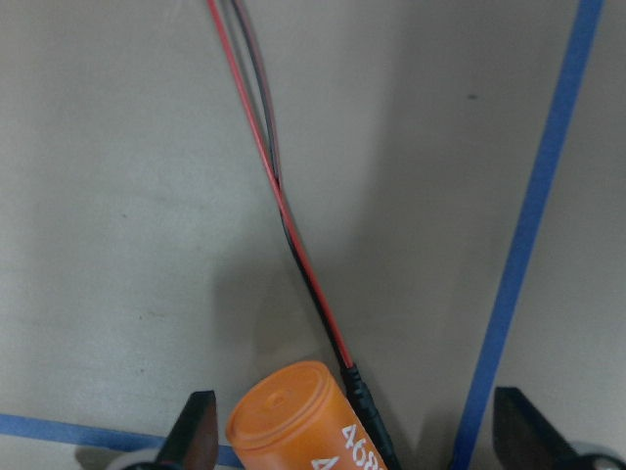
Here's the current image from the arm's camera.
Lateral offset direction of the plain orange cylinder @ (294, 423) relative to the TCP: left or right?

left

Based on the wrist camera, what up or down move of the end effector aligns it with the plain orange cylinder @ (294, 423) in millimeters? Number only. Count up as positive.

-7

